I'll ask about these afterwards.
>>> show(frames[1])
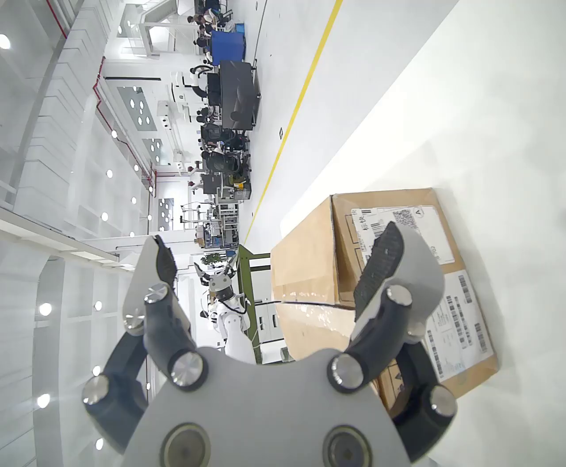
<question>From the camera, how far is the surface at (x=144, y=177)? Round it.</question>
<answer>22ft</answer>
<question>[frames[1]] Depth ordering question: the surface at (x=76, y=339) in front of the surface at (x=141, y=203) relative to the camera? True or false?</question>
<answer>True</answer>
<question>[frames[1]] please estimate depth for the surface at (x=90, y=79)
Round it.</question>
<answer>14ft</answer>
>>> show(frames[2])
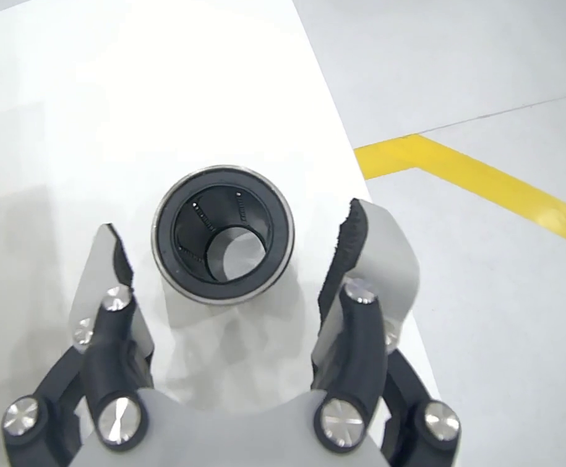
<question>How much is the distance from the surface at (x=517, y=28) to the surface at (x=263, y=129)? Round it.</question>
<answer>4ft</answer>
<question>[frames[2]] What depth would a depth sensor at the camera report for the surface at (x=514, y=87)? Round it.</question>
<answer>3ft</answer>
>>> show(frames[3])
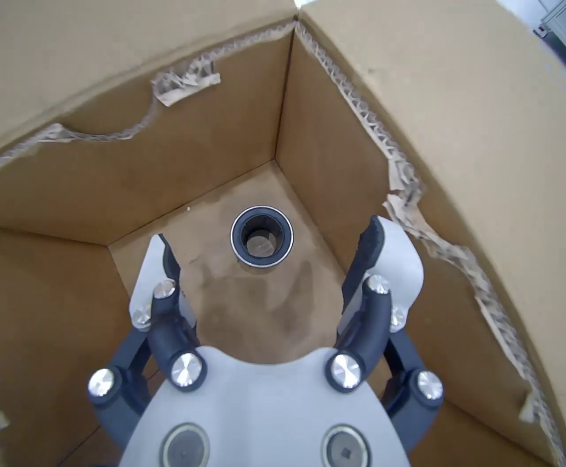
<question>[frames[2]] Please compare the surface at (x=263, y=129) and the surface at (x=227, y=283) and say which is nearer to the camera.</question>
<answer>The surface at (x=227, y=283)</answer>
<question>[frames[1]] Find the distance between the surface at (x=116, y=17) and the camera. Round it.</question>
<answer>15ft</answer>
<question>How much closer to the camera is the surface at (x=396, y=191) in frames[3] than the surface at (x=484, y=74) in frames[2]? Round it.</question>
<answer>3ft</answer>
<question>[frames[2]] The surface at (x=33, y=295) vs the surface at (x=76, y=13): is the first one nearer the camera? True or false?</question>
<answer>True</answer>
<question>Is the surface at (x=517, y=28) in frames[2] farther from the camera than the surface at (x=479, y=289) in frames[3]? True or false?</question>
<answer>True</answer>
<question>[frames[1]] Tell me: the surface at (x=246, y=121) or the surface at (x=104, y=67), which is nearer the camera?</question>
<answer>The surface at (x=246, y=121)</answer>
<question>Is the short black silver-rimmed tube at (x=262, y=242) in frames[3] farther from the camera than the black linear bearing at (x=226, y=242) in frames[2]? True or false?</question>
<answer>True</answer>
